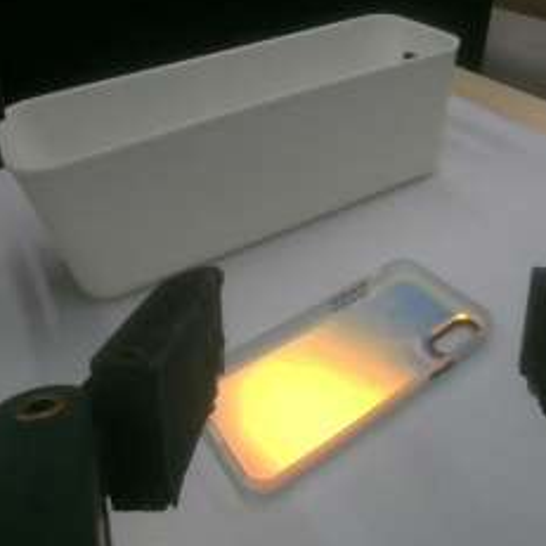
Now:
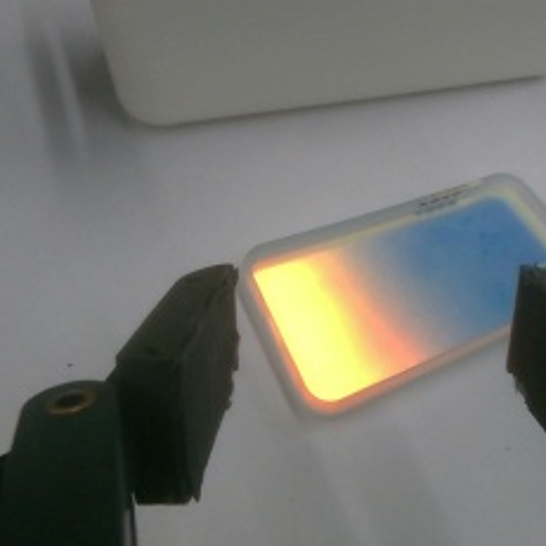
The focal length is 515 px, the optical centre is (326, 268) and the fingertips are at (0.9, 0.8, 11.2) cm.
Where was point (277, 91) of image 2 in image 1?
[201, 244]
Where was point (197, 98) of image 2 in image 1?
[136, 267]
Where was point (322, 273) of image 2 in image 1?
[257, 375]
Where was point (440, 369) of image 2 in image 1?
[369, 427]
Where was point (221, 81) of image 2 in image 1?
[151, 250]
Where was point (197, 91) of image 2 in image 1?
[134, 262]
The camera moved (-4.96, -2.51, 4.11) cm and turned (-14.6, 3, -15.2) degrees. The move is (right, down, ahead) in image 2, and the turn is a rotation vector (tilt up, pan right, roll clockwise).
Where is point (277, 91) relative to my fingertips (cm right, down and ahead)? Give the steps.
In image 1: (201, 244)
Lens distortion: small
With the camera's turn undone = (201, 244) rotated by (14.6, -3, 15.2) degrees = (194, 69)
Disparity in x = 194 - 277 = -83 px
Pixels from centre = 194 - 326 = -132 px
Depth = (focal length * move right - pixels from centre * move ahead) / disparity = (515 * (-4.96) - (-132) * 4.11) / (-83) = (-2554.4 - (-542.52)) / (-83) = -2011.88 / (-83) = 24.2 cm
Right of the camera = (x - centre x) * depth / focal length = (277 - 326) * 24.2 / 515 = -2.3 cm
Down from the camera = (y - centre y) * depth / focal length = (91 - 268) * 24.2 / 515 = -8.3 cm
Offset = (right, down, depth) - fingertips = (-2.3, -8.3, 24.2) - (0.9, 0.8, 11.2) = (-3.2, -9.1, 13.0) cm
Between the fingers? no
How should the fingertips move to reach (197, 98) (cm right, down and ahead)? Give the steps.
In image 1: (136, 267)
Lens distortion: small
With the camera's turn undone = (136, 267) rotated by (14.6, -3, 15.2) degrees = (121, 75)
Disparity in x = 121 - 197 = -76 px
Pixels from centre = 121 - 326 = -205 px
Depth = (focal length * move right - pixels from centre * move ahead) / disparity = (515 * (-4.96) - (-205) * 4.11) / (-76) = (-2554.4 - (-842.55)) / (-76) = -1711.85 / (-76) = 22.5 cm
Right of the camera = (x - centre x) * depth / focal length = (197 - 326) * 22.5 / 515 = -5.6 cm
Down from the camera = (y - centre y) * depth / focal length = (98 - 268) * 22.5 / 515 = -7.4 cm
Offset = (right, down, depth) - fingertips = (-5.6, -7.4, 22.5) - (0.9, 0.8, 11.2) = (-6.5, -8.2, 11.3) cm
Between the fingers? no
